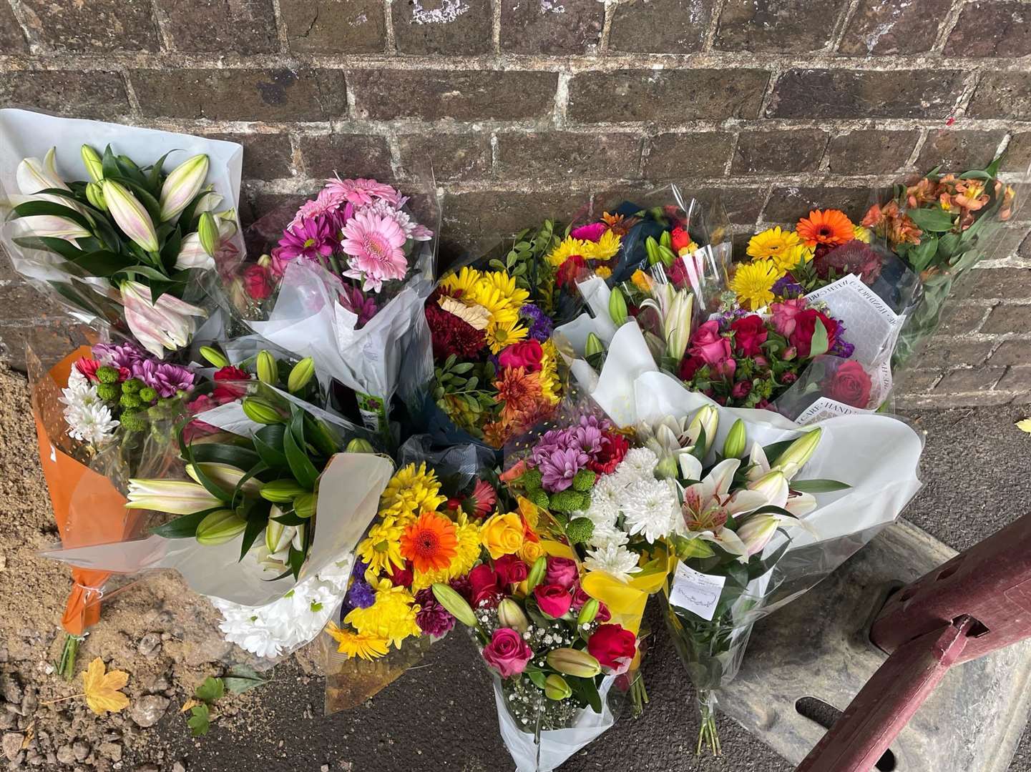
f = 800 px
The red brick at pixel (453, 93) — depth?
[1] 537 centimeters
[2] 298 centimeters
[3] 165 centimeters
[4] 92 centimeters
[4]
What's the minimum gripper opening that fits around the bouquet of flowers at pixel (346, 291)?
[1] 5 centimeters
[2] 8 centimeters
[3] 13 centimeters
[4] 22 centimeters
[4]
In the actual world, the red brick at pixel (453, 93) is how far from the bouquet of flowers at pixel (346, 291)?
[1] 91 centimeters
[2] 49 centimeters
[3] 26 centimeters
[3]
Grasp planning: width of the pink daisy cluster at pixel (353, 233)?
[1] 17 centimeters
[2] 37 centimeters
[1]
What would the red brick at pixel (453, 93) measure tip to tip?
[1] 6 centimeters
[2] 15 centimeters
[3] 9 centimeters
[4] 23 centimeters
[4]
